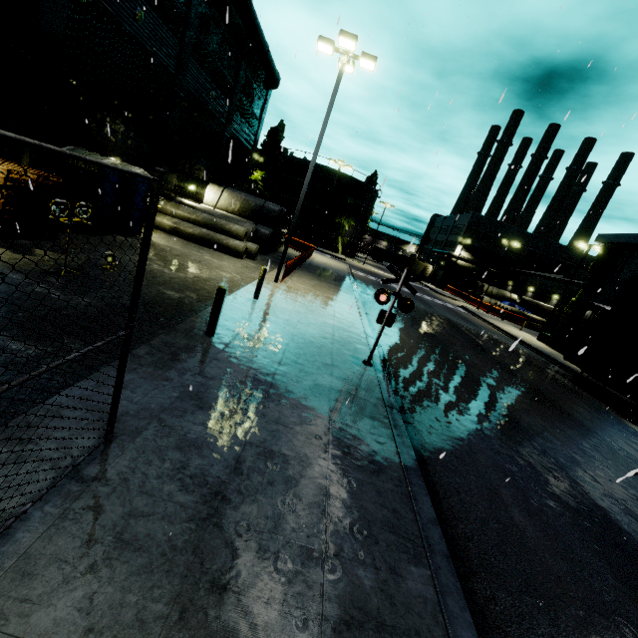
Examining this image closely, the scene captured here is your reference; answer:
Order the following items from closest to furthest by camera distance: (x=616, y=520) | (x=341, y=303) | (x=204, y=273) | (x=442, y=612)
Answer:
1. (x=442, y=612)
2. (x=616, y=520)
3. (x=204, y=273)
4. (x=341, y=303)

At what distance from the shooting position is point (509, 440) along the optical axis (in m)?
8.23

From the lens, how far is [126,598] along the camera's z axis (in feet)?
8.13

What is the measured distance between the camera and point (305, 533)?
3.51 metres

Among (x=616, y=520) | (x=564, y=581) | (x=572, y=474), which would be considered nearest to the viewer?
(x=564, y=581)

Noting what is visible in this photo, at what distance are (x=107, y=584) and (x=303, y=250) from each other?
109 ft

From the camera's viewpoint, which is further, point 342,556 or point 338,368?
point 338,368

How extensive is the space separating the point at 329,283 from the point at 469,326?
13.2 m

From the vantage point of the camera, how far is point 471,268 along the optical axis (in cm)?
6134

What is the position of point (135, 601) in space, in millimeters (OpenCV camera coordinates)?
(-1429, 2196, 2479)

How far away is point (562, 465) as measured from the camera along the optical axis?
26.0 feet

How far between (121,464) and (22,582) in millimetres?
1230

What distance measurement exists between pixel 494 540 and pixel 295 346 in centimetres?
562

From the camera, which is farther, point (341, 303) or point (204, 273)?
point (341, 303)

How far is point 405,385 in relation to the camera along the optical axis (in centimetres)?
934

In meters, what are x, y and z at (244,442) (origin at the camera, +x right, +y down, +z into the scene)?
(-1.05, 1.74, 4.52)

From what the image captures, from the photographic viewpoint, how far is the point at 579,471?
26.0 ft

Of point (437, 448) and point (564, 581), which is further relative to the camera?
point (437, 448)

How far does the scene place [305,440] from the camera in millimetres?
5016

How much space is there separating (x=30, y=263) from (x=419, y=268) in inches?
2400

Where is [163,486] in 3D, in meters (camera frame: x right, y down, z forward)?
(-1.68, 1.82, 3.46)

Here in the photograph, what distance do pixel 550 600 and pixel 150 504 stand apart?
200 inches

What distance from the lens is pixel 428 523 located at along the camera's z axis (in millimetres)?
4215
